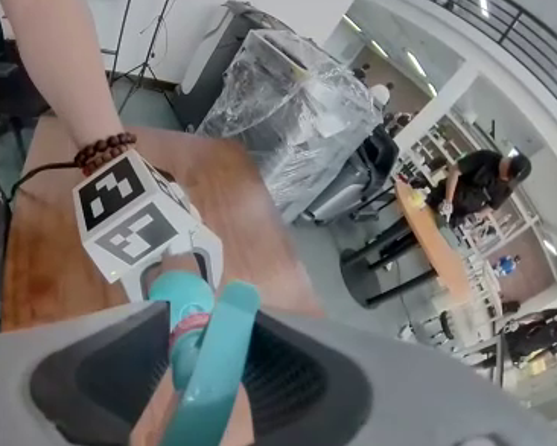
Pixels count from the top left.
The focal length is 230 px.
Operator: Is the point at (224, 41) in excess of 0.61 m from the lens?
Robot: yes
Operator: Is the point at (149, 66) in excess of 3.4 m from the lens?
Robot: no
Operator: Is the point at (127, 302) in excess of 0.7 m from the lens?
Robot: no
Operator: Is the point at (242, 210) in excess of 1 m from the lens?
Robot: no
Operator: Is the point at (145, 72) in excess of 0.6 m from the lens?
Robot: yes
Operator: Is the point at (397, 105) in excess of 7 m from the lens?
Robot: no
